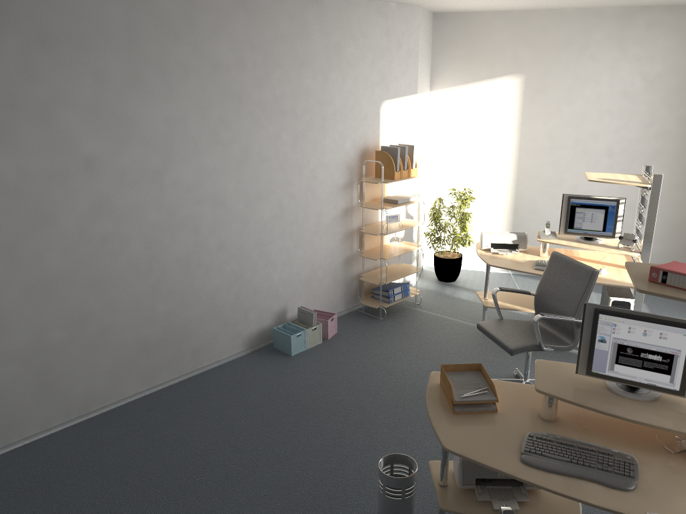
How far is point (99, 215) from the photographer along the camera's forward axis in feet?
13.3

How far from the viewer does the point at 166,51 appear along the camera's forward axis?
163 inches

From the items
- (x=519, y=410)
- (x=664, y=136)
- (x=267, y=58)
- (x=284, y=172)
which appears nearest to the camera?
(x=519, y=410)

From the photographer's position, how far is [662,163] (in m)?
6.44

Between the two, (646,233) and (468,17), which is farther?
(468,17)

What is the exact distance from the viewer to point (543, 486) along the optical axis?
245 centimetres

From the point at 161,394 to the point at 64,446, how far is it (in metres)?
0.79

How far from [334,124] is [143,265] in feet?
7.16

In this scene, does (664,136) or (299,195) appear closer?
(299,195)

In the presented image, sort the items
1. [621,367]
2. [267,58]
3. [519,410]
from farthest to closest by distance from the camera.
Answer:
[267,58] → [519,410] → [621,367]

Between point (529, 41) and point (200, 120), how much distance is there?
3.94 meters

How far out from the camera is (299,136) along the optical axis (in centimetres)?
518

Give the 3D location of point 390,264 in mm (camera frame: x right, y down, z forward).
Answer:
(515, 77, 6483)

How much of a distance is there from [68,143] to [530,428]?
10.6 feet

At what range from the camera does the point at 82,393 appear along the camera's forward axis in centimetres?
422

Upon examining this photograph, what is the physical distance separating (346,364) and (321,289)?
3.23 feet

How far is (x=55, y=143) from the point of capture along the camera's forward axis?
12.3 feet

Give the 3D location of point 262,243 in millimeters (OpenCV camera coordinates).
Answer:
(-691, -118, 5124)

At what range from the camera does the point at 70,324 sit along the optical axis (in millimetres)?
4049

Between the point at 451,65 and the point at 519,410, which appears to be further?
the point at 451,65

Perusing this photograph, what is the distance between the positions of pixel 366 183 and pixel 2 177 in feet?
10.6

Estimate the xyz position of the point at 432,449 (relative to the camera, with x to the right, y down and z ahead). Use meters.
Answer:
(0.59, 1.26, 3.89)

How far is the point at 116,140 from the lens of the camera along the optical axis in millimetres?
4017
